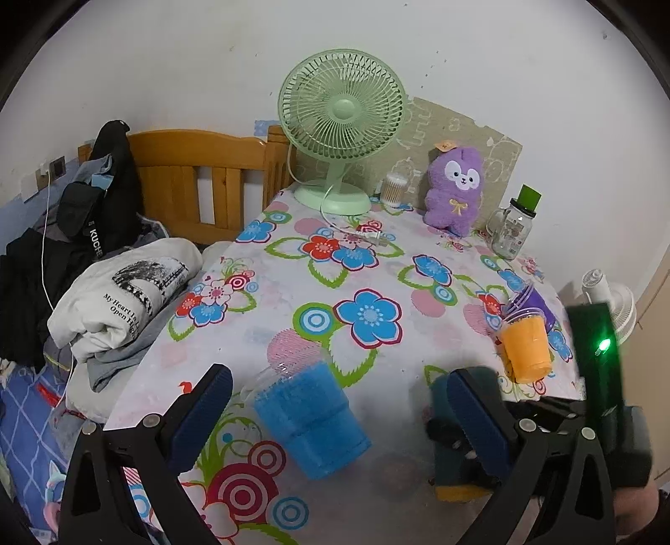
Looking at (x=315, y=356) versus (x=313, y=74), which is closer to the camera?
(x=315, y=356)

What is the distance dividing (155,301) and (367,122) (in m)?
0.475

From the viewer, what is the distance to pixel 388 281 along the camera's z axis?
1.198 ft

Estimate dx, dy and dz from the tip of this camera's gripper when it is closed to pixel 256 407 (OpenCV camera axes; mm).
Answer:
(-55, 43, 26)

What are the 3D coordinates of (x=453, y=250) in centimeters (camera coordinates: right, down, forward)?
(23.9, -8.8, 49.2)

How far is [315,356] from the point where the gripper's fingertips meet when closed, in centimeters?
12.7

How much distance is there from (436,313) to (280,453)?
26.1 cm

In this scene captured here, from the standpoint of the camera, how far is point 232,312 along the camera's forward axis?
0.272 meters

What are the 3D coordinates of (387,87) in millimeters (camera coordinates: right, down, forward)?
(82, -333, 316)

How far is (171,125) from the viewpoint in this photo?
1.713 ft

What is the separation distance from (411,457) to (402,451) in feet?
0.035

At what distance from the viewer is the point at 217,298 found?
282 millimetres

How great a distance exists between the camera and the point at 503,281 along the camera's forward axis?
447 mm

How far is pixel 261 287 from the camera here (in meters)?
0.309

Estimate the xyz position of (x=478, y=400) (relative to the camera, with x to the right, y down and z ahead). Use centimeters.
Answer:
(5.3, 4.1, 8.0)

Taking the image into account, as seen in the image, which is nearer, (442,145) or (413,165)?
(442,145)

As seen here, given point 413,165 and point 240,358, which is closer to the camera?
point 240,358

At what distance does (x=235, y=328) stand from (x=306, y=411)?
0.145 metres

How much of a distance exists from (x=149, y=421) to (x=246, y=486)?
0.442 feet

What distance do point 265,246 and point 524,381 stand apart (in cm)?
41.4

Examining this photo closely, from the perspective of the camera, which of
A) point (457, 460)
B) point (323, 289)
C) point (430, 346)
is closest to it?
point (457, 460)

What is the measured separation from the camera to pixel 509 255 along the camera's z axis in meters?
0.517

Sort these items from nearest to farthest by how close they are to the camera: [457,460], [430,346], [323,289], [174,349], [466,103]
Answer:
[457,460] → [174,349] → [430,346] → [323,289] → [466,103]

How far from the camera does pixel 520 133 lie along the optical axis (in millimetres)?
442

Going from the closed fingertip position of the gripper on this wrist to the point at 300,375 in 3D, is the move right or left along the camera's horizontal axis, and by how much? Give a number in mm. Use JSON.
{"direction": "left", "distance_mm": 24}

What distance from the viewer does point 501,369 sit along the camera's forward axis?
0.903ft

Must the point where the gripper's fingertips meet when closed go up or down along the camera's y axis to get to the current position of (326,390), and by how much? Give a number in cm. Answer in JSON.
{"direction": "down", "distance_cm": 2.9}
